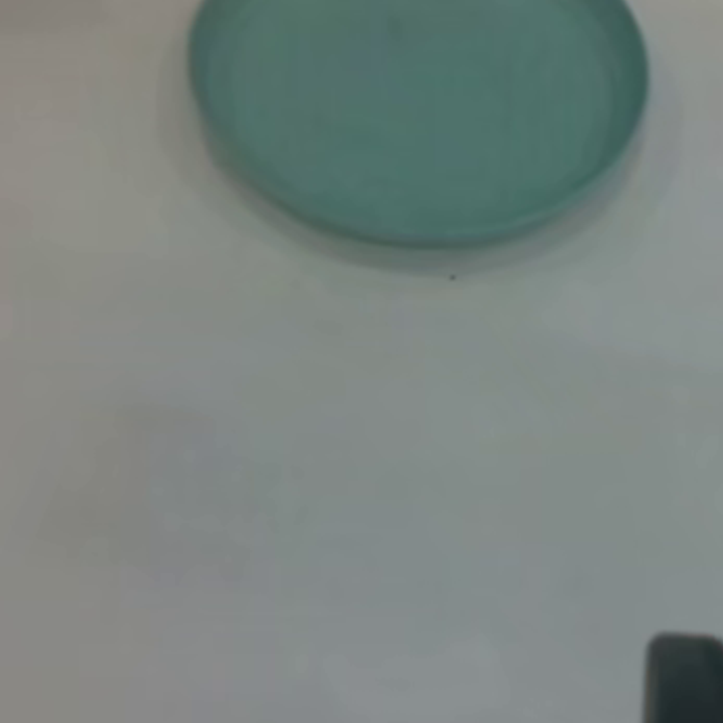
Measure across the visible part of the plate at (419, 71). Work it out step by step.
Physical size ≈ 20.4 cm
Edge pixels: (190, 76), (646, 76)
Size in the image = 646 − 190 = 456 px
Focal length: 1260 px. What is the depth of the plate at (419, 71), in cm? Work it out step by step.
Distance from the camera = focal length × physical size ÷ size in the image = 1260 × 20.4 ÷ 456 = 56.4 cm
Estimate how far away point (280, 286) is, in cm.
52.2
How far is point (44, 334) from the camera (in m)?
0.50
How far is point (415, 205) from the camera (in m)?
0.54
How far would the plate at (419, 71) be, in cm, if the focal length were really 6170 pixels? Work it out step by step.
Distance from the camera = focal length × physical size ÷ size in the image = 6170 × 20.4 ÷ 456 = 276.0 cm
